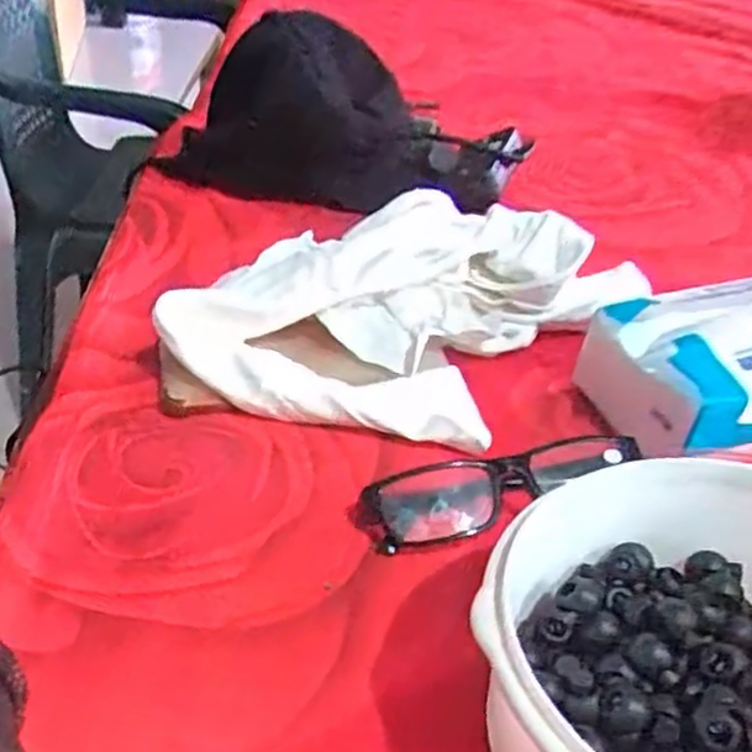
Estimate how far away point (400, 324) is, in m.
0.453
